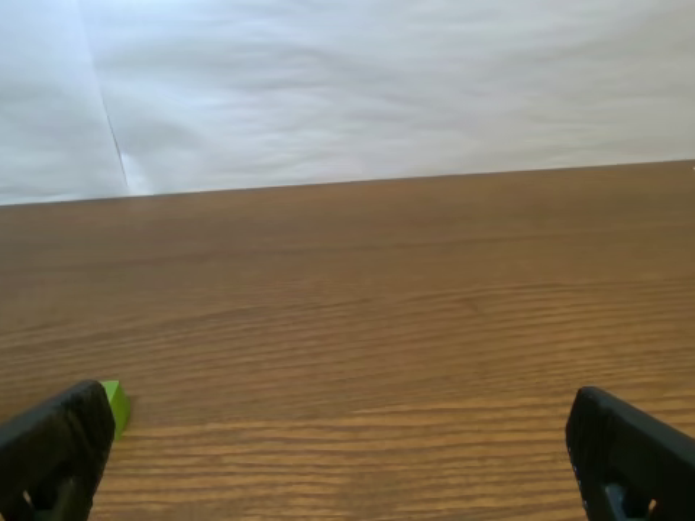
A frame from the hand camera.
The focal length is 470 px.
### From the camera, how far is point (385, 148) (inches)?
Approx. 24.1 in.

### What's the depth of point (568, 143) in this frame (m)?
Approx. 0.629 m.

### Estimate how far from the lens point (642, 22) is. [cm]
Approx. 55.3 cm.

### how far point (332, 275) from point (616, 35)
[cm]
Approx. 44.6 cm.

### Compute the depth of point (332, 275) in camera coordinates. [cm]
Approx. 44.5 cm.

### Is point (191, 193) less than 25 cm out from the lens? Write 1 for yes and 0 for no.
0

